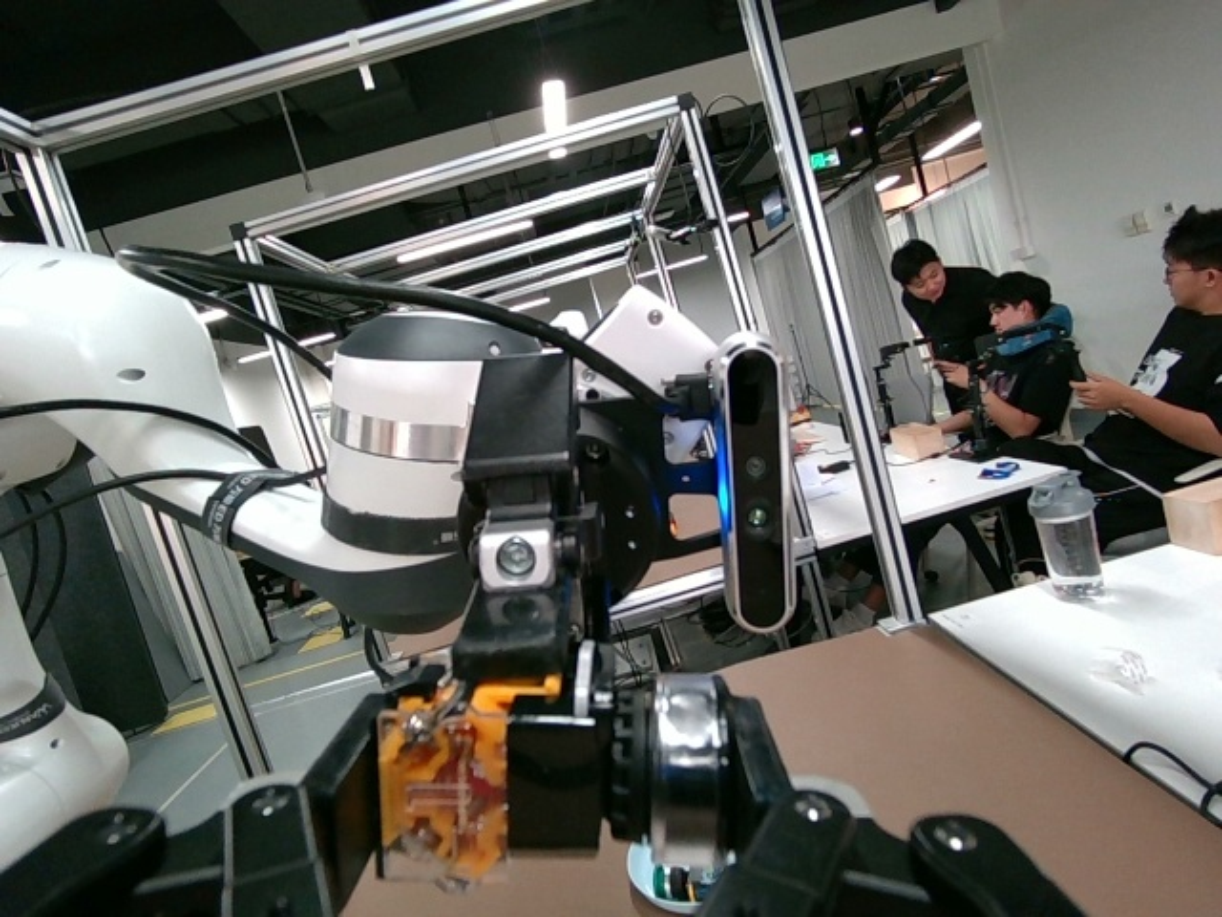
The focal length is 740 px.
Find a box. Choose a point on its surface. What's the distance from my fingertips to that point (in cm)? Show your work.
Where the fingertips would meet: at (567, 730), depth ≈ 16.4 cm
Box: at (1194, 507), depth ≈ 125.8 cm
Ahead = object depth - fingertip depth = 125.8 - 16.4 = 109.4 cm
Right of the fingertips ≈ 100.5 cm
Down from the fingertips ≈ 1.9 cm
Straight-line distance = √(ahead² + right² + down²) = √(109.4² + 100.5² + 1.9²) = 148.6 cm
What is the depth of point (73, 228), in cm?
126.7
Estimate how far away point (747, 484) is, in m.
0.23
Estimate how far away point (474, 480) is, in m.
0.17
